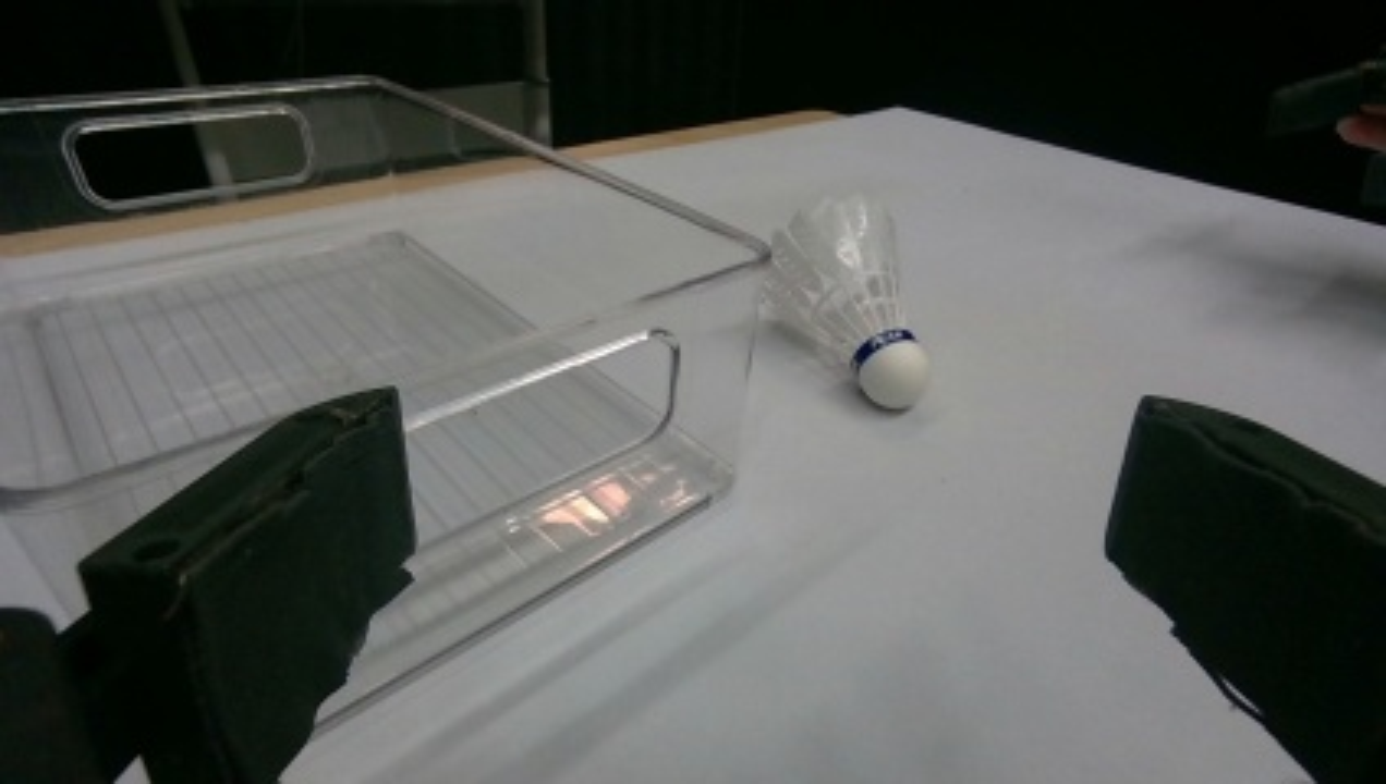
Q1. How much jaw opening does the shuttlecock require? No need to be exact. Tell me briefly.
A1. Around 46 mm, I'd say.

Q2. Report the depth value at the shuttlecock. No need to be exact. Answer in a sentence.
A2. I'd say 274 mm.

